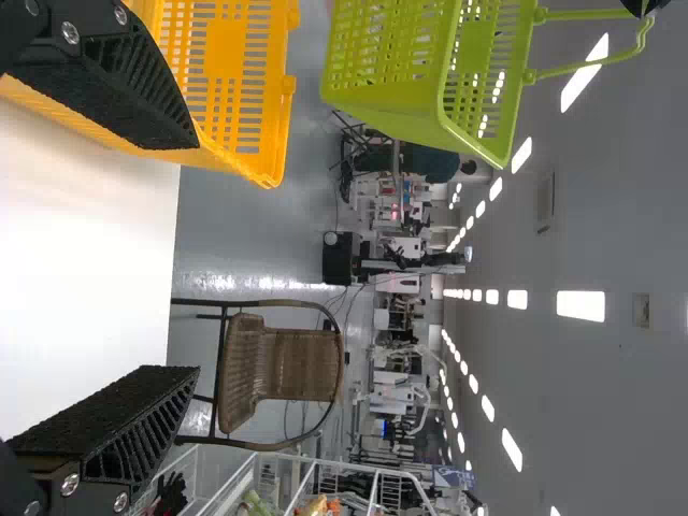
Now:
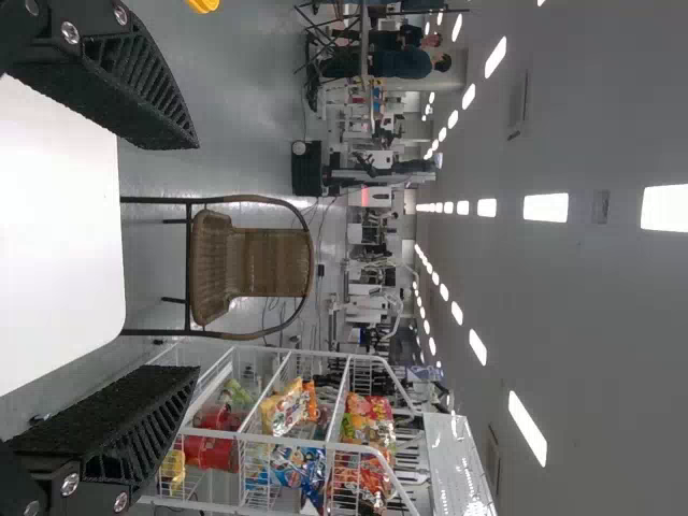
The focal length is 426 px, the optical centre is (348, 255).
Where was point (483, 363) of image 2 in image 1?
[518, 469]
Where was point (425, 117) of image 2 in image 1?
[452, 205]
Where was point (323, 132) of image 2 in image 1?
[353, 221]
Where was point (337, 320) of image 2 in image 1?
[360, 411]
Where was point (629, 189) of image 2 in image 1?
[670, 293]
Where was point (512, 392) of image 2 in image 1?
[553, 508]
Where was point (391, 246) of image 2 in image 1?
[418, 332]
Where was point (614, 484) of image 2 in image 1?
out of view
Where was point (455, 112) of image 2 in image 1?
[482, 202]
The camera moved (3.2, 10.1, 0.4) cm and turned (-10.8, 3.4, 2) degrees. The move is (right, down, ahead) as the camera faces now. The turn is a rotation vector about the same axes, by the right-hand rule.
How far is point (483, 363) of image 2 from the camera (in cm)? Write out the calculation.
Same point in image 1: (518, 469)
Lens distortion: small
Corrected for the turn = (518, 469) rotated by (10.8, -3.4, -2) degrees = (484, 368)
Disparity in y = 368 - 363 = 5 px, too small to triangulate
Depth by eye ≈ 671.9 cm
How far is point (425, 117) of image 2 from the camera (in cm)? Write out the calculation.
Same point in image 1: (452, 205)
Lens distortion: small
Corrected for the turn = (452, 205) rotated by (10.8, -3.4, -2) degrees = (426, 119)
Disparity in y = 119 - 117 = 2 px, too small to triangulate
Depth by eye ≈ 871.6 cm
